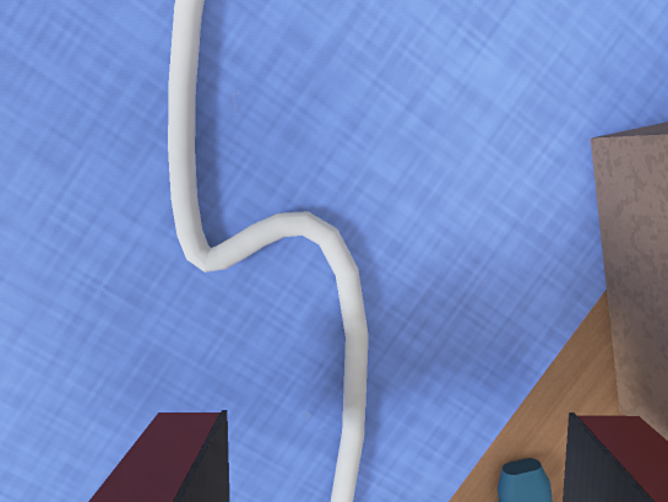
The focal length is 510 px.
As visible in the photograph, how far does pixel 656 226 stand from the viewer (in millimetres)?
112

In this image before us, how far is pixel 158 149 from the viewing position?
0.121 meters

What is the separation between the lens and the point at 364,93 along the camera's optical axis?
4.82 inches

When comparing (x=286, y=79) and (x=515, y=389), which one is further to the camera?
(x=515, y=389)

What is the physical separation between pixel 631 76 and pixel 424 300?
7.8cm

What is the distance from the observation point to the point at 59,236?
122 mm

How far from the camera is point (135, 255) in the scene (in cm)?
12.5

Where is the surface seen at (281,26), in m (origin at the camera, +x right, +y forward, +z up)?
(-0.012, 0.118, 0.052)

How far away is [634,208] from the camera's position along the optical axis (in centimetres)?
11.8

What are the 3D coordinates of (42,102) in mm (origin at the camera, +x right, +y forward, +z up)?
(-66, 116, 34)

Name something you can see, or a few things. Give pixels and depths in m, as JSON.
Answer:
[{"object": "USB stick", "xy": [525, 498], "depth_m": 0.139}]

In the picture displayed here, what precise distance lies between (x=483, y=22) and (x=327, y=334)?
87 mm

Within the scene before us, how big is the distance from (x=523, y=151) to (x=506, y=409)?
0.071 meters

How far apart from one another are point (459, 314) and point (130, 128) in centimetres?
9.4

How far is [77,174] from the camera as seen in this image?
0.394 feet

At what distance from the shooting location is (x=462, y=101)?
125mm
